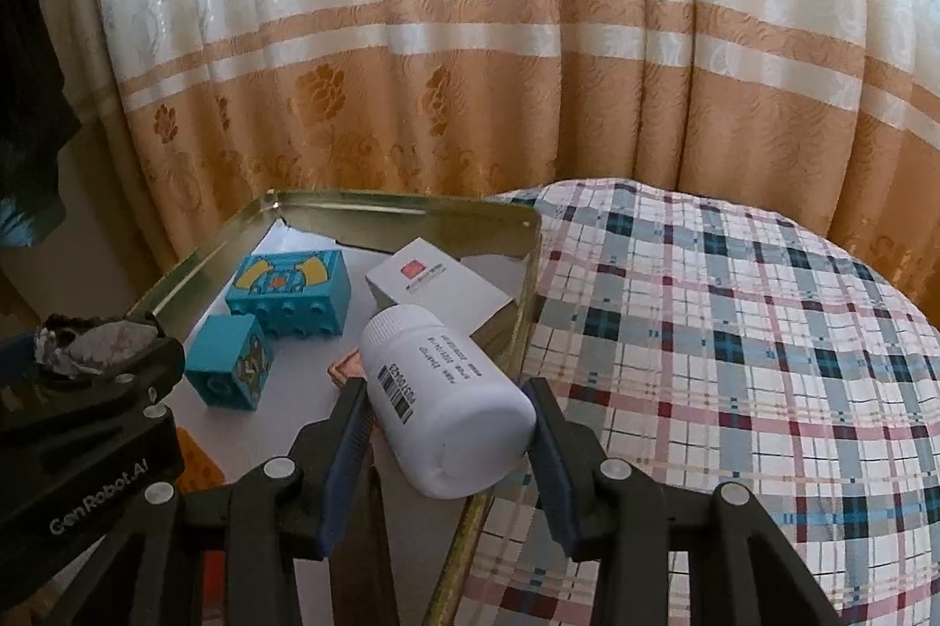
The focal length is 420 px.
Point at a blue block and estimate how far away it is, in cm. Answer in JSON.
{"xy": [229, 356], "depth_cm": 17.3}
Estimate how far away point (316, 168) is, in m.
0.555
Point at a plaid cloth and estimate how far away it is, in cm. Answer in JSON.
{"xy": [719, 344], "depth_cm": 20.7}
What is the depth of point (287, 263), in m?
0.224
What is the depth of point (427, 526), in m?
0.141
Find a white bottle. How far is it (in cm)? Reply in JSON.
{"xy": [456, 421], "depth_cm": 8.6}
